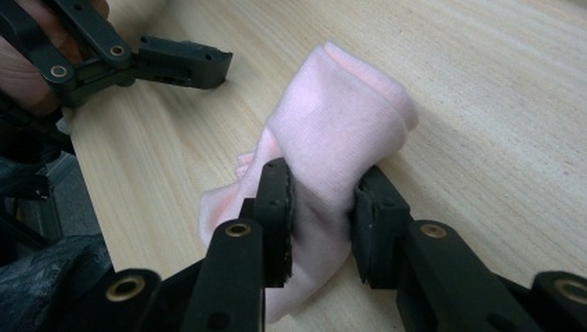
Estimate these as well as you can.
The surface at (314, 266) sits 0.09m from the camera.
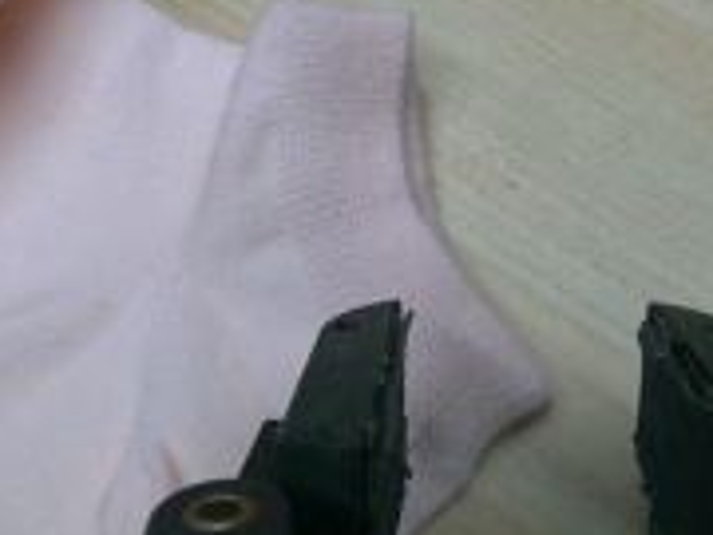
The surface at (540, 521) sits 0.11m from the camera.
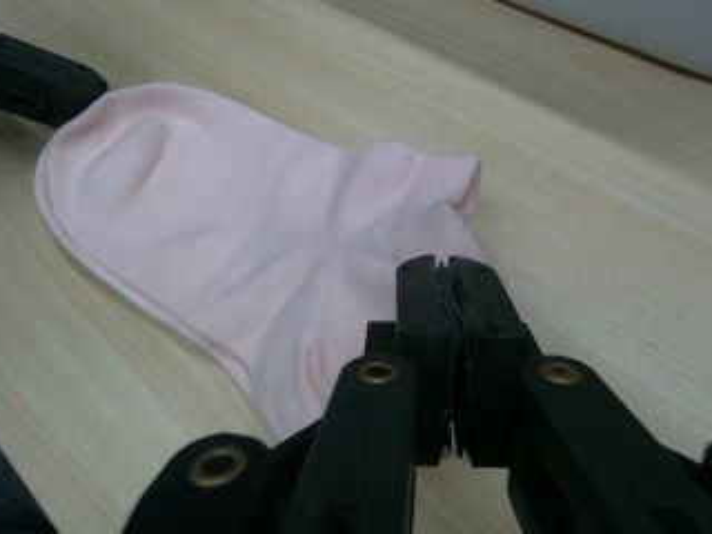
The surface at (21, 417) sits 0.17m from the camera.
